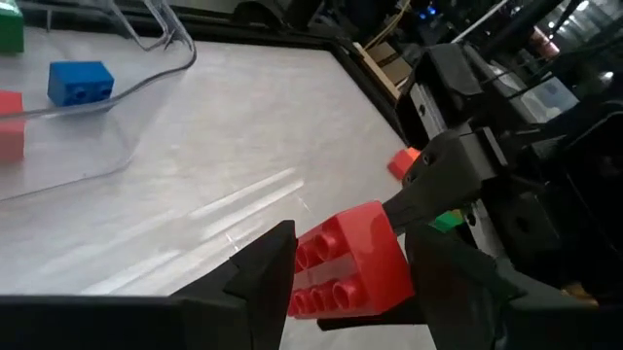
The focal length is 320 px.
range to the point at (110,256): 19.9 cm
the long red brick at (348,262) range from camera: 9.8 cm
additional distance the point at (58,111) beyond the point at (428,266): 13.4 cm
